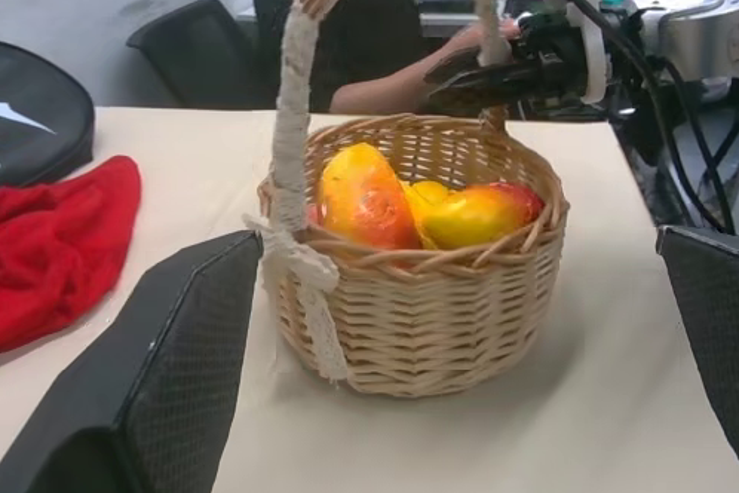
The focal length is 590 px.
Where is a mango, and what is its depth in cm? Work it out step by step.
Position in the image: (362, 199)
Opposite edges: (323, 215), (404, 191)
Size in pixels = √((404 - 323)² + (215 - 191)²) = 84 px
Physical size ≈ 5.0 cm
Depth = focal length · physical size / size in pixels = 590 · 5.0 / 84 = 35.1 cm
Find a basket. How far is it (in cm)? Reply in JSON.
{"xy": [396, 322], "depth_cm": 29.6}
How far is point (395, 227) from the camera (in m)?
0.33
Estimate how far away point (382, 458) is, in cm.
30.5
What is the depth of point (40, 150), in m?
0.57
